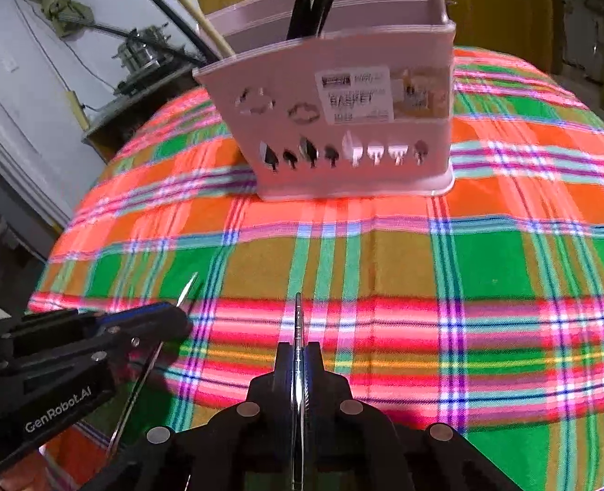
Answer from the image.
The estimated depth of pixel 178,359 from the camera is 15.4 centimetres.
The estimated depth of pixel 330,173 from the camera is 18.9 centimetres.
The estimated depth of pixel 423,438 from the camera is 6.2 centimetres.
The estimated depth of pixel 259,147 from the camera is 18.3 centimetres.
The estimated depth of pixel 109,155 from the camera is 120.7 centimetres.
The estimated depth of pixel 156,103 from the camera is 117.2 centimetres.
